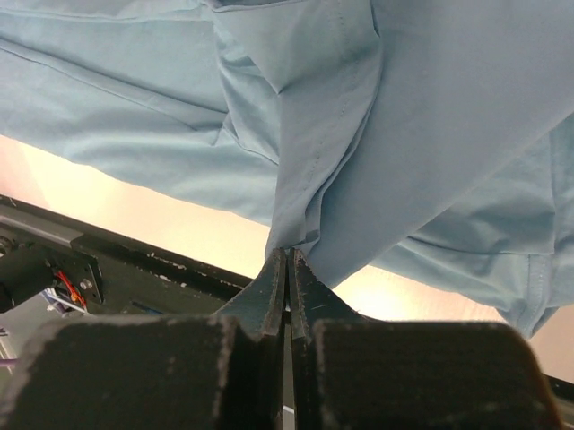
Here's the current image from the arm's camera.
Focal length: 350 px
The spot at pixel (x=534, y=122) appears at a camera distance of 0.174 m.
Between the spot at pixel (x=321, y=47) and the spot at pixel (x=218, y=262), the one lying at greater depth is the spot at pixel (x=218, y=262).
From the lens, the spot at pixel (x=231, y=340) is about 0.033 m away.
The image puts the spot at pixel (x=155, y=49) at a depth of 0.257 m.
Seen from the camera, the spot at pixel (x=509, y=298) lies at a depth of 0.210 m.
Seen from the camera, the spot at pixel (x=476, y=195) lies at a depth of 0.201 m.
